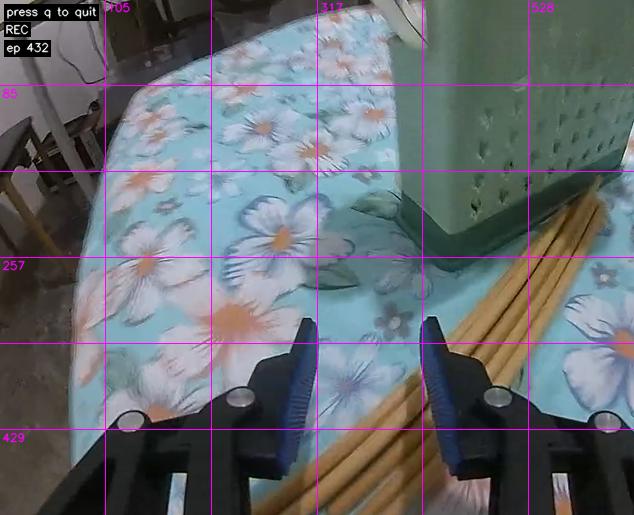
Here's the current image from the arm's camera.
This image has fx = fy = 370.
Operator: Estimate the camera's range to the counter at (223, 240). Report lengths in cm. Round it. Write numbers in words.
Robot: Twenty-one centimetres
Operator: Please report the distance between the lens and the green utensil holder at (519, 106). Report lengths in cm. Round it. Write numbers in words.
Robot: Thirteen centimetres
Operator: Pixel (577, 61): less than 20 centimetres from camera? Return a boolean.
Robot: True
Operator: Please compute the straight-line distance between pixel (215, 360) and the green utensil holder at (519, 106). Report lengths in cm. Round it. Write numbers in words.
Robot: Seventeen centimetres
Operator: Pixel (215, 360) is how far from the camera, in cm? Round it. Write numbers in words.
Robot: Sixteen centimetres
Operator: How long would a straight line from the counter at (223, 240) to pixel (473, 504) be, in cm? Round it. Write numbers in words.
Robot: Eighteen centimetres
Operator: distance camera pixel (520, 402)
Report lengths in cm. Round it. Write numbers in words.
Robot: Seven centimetres
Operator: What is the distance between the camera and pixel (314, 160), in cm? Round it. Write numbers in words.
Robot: Twenty-five centimetres
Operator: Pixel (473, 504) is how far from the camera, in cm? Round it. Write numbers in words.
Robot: Ten centimetres
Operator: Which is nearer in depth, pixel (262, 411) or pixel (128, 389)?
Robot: Pixel (262, 411)
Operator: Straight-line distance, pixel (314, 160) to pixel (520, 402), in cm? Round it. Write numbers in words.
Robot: Twenty-one centimetres
